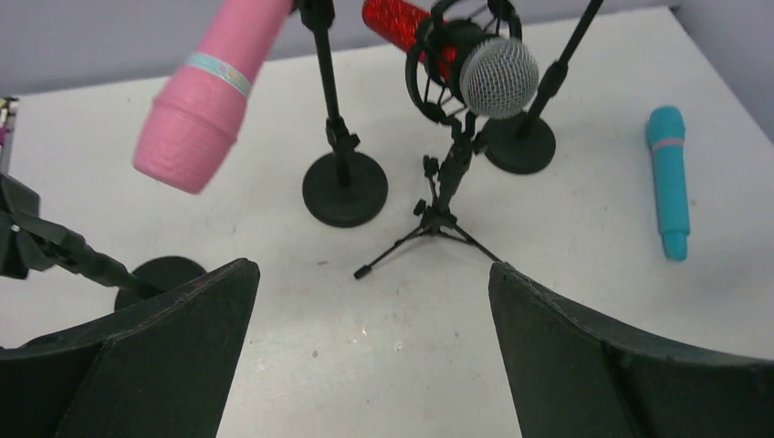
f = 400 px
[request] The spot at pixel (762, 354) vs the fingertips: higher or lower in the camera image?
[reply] Lower
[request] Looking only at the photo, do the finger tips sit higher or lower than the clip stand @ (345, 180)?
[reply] Lower
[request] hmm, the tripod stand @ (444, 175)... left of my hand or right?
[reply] Right
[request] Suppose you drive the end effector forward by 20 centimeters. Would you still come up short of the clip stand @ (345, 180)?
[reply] Yep
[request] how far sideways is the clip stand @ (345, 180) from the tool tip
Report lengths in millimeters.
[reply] 49 millimeters to the left
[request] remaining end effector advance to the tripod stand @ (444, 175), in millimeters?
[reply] 194 millimeters
